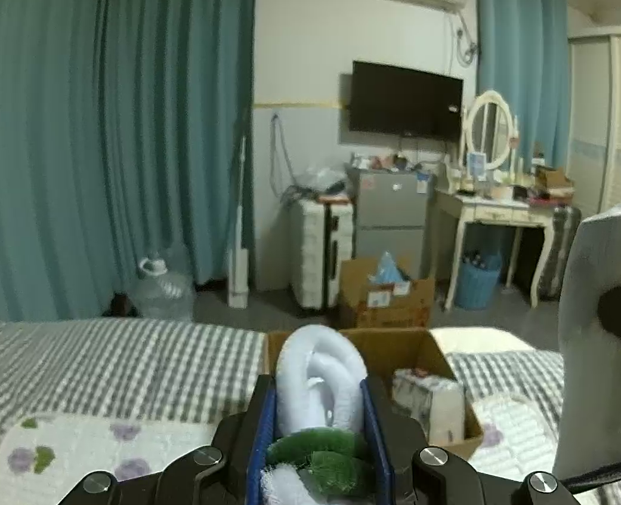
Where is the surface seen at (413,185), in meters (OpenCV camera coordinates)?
(0.544, -0.361, 1.891)

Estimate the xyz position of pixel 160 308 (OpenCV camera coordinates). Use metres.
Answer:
(-0.689, 0.243, 1.584)

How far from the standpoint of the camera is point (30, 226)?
45.59 inches

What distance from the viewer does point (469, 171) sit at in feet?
6.929

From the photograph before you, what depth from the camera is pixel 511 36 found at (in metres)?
1.918

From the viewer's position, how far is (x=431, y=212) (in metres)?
2.246

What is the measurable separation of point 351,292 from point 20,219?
153.0 cm

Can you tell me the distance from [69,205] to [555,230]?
9.106 feet

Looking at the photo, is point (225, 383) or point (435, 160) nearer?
point (225, 383)

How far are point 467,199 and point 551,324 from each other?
966 millimetres

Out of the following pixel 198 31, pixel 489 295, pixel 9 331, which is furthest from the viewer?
pixel 489 295

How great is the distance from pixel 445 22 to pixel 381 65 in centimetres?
62.3

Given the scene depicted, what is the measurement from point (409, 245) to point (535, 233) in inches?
38.25

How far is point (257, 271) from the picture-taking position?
7.544 feet

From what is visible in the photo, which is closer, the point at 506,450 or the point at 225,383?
the point at 506,450

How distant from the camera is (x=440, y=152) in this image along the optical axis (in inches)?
86.39

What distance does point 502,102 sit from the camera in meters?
2.028

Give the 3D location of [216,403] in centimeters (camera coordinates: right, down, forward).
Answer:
(-12.7, 19.8, 44.9)

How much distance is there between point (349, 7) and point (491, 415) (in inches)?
87.57

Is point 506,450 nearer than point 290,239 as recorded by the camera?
Yes

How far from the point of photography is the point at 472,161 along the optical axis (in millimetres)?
2127

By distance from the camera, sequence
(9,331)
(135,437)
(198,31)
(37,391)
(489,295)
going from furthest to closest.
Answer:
1. (489,295)
2. (198,31)
3. (9,331)
4. (37,391)
5. (135,437)

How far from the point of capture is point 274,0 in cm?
181.1
